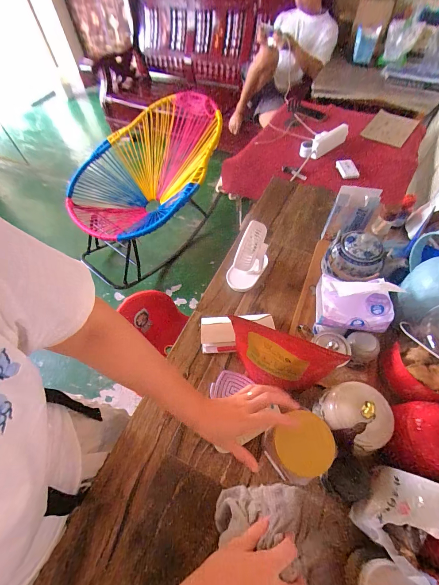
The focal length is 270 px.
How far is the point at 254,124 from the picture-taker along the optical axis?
201.5cm

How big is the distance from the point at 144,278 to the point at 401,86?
1844 mm

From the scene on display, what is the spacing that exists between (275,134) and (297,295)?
0.99 m

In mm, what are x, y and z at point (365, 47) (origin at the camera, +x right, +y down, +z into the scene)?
(882, -1485, 1662)

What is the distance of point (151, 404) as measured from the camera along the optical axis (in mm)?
595

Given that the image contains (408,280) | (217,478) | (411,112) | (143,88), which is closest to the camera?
(217,478)

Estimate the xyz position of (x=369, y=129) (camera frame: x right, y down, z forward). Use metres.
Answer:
(0.693, -0.750, 1.266)

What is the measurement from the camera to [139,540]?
0.48 m

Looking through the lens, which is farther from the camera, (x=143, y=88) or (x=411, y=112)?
(x=143, y=88)

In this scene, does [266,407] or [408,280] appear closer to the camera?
[266,407]

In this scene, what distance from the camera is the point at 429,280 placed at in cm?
53.7

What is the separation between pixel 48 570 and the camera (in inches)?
18.04

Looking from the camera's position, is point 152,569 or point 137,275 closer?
point 152,569

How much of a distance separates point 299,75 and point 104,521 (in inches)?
86.52

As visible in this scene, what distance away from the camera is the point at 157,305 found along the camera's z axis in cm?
105.8

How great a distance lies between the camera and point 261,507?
0.42 metres

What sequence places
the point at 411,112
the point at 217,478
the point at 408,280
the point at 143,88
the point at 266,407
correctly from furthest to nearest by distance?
the point at 143,88, the point at 411,112, the point at 408,280, the point at 217,478, the point at 266,407

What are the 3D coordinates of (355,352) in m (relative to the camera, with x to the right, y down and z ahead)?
(0.280, 0.125, 0.567)

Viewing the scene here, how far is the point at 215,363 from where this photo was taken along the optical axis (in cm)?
65.0

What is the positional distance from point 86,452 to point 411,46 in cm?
247.0

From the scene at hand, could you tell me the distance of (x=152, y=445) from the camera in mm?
563

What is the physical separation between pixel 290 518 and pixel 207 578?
13.2 cm

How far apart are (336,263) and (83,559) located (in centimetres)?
76.6
